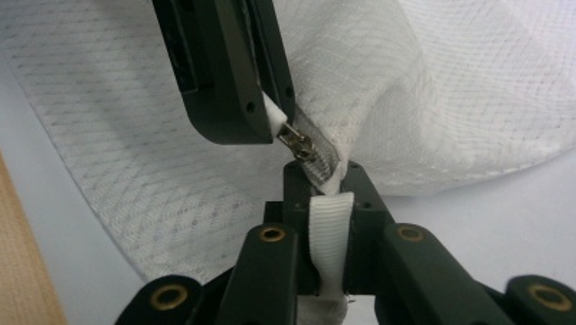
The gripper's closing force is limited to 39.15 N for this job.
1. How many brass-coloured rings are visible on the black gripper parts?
Four
2. Estimate the distance between the camera and the spot at pixel (20,56). [m] Just the number.
0.154
3. Guess how far the spot at pixel (375,282) is from the lens. [m] Just the number.
0.076
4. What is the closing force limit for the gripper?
39.15 N
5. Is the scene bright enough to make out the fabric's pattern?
Yes, the light is bright enough for the pattern to show clearly.
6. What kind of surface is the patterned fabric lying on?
It is lying on a smooth, pale surface with a wood-coloured strip at the left edge.
